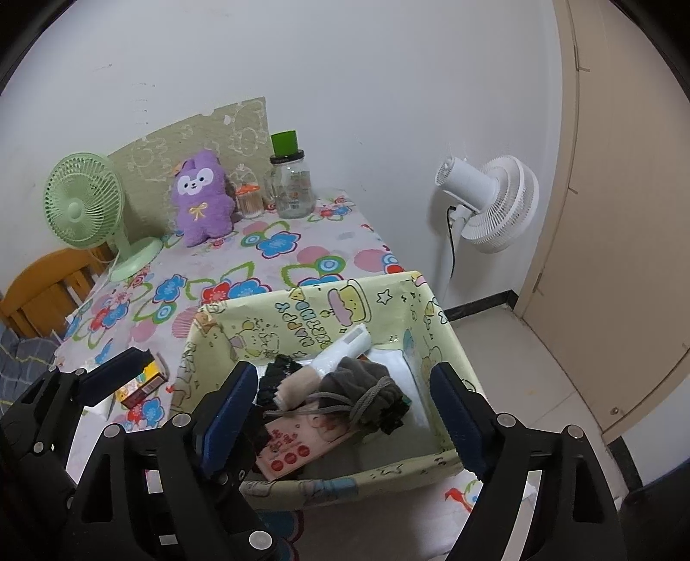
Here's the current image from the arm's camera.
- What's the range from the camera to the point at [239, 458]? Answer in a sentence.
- I'd estimate 8.3 cm.
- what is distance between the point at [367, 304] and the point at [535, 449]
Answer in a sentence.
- That's roughly 18.1 cm.
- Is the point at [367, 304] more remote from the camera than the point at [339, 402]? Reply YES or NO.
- YES
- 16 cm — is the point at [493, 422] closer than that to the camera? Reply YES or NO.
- YES
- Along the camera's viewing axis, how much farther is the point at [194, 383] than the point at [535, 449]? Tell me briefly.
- 11.2 cm more distance.
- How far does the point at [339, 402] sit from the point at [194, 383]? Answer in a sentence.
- The distance is about 10.8 cm.
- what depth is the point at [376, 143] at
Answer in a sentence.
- The depth is 61.9 cm.
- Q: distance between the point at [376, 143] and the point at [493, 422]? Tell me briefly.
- Straight line: 71.0 cm.
